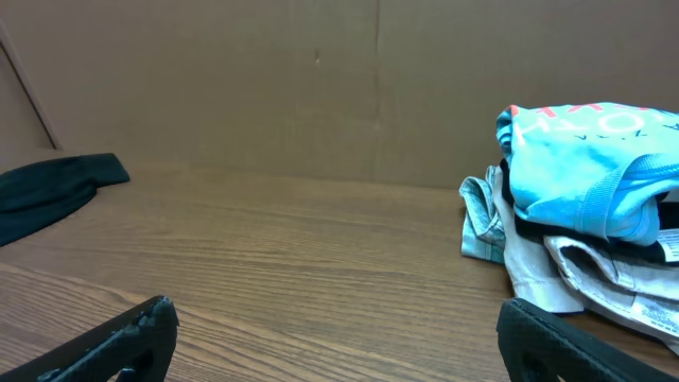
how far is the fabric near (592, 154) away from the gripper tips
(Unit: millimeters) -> About 317 millimeters straight-line.
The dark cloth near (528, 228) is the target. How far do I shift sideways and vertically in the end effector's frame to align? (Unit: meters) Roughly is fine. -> Aligning the claw with the dark cloth near (528, 228) in the tool frame takes 0.19 meters to the right and 0.11 meters down.
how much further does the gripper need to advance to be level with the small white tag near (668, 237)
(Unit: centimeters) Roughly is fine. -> 18 centimeters along the approach axis.
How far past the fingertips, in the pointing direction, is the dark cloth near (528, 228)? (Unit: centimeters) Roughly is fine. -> Around 22 centimeters to go.
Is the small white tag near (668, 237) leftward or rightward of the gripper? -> Right for the small white tag near (668, 237).
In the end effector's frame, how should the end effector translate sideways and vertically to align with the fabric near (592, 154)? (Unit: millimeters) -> Aligning the claw with the fabric near (592, 154) in the gripper frame takes 227 millimeters to the right and 27 millimeters down.
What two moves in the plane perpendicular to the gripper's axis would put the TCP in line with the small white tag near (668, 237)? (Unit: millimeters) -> Aligning the claw with the small white tag near (668, 237) in the gripper's own frame takes 284 millimeters to the right and 87 millimeters down.
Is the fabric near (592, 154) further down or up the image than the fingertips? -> In the image, the fabric near (592, 154) appears further up.
